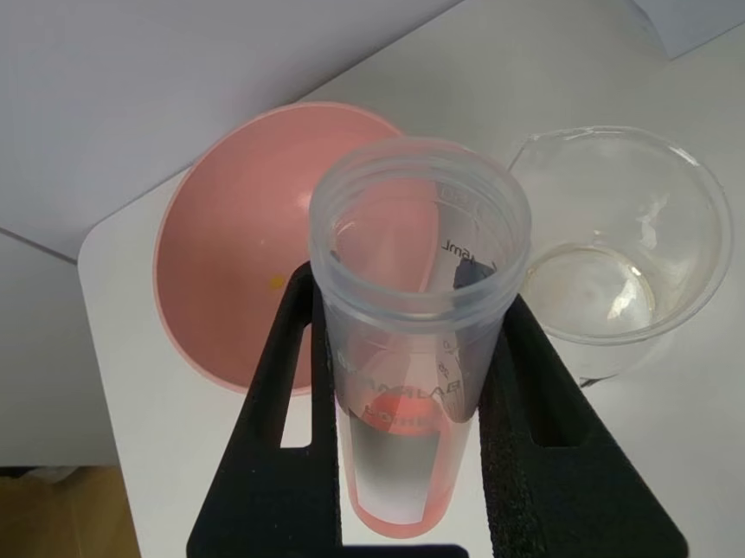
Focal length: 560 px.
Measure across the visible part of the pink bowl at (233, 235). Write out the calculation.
Real size ~ 14.2 cm
Edges: (176, 347), (325, 102)
Apparent size = sqrt((325 - 176)**2 + (347 - 102)**2) = 287 px
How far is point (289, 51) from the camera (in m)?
0.344
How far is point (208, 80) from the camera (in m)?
0.339
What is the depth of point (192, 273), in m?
0.304
